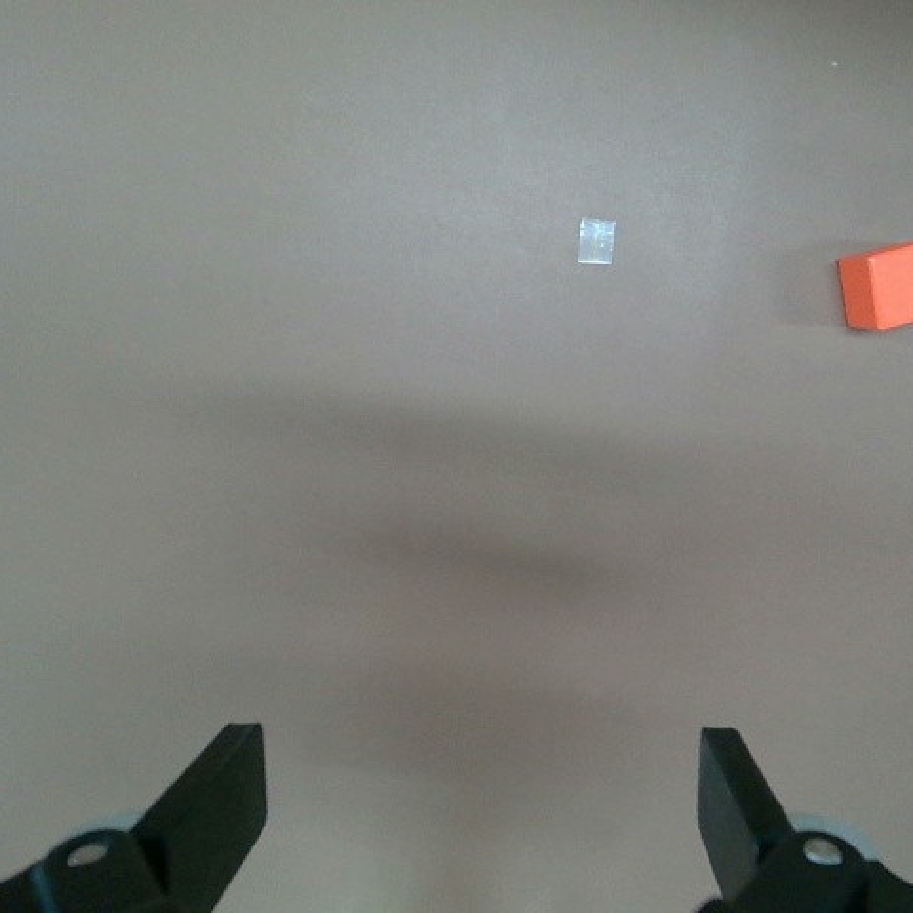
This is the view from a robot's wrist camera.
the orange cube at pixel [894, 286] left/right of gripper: Right.
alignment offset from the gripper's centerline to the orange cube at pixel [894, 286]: Right by 24.9 cm, up by 15.1 cm.
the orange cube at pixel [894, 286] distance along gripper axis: 33.1 cm.
